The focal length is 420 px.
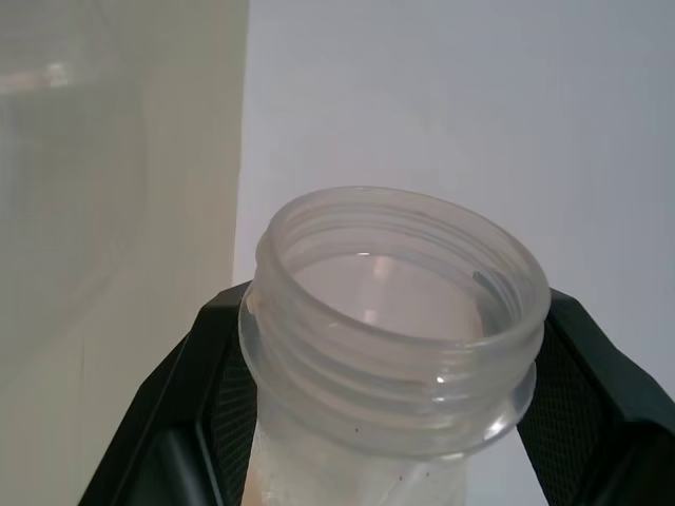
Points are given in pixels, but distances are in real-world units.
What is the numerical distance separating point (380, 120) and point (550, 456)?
18.28 inches

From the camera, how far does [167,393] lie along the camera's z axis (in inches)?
2.41

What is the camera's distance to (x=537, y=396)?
0.073 meters

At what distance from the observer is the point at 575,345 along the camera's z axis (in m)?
0.068

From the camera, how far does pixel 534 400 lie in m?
0.073

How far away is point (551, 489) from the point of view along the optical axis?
69 millimetres

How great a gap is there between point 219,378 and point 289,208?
1.41 inches

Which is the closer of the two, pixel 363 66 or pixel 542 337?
pixel 542 337

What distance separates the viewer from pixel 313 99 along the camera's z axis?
1.770 ft

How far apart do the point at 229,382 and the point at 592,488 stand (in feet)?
0.192

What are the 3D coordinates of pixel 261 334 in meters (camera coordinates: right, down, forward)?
(-0.012, 0.014, 0.071)

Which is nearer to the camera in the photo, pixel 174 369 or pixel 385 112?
pixel 174 369

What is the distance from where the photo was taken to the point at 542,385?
72 mm

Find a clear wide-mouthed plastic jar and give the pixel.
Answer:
(390, 315)

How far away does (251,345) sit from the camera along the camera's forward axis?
70 mm

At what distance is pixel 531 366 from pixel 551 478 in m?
0.018

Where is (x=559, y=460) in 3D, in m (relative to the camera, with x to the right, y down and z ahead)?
(0.037, 0.034, 0.067)

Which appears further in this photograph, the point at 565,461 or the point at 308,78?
the point at 308,78
